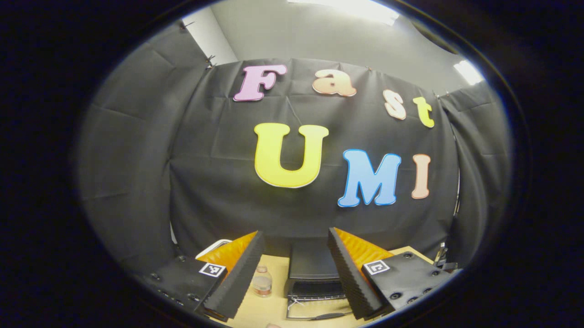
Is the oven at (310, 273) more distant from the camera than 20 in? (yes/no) No
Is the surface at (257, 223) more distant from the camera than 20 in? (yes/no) Yes
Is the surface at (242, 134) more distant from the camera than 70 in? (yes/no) No
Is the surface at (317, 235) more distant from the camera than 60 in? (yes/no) No
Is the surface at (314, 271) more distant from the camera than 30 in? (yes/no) No
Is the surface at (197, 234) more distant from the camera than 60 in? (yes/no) No
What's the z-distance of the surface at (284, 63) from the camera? About 27.6 in
